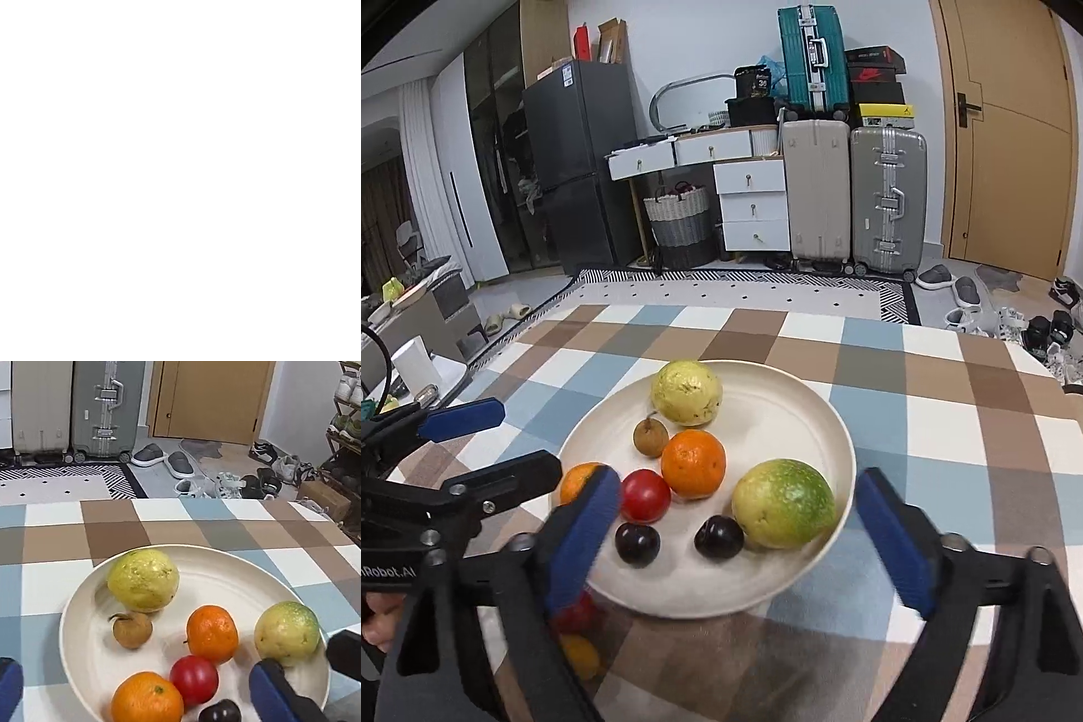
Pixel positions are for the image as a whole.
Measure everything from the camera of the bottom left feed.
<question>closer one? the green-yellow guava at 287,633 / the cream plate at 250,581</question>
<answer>The green-yellow guava</answer>
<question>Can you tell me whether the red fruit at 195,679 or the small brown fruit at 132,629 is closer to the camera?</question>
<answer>The red fruit</answer>
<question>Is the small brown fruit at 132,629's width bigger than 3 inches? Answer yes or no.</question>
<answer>No</answer>
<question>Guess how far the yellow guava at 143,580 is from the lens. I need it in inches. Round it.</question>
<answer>10 inches</answer>
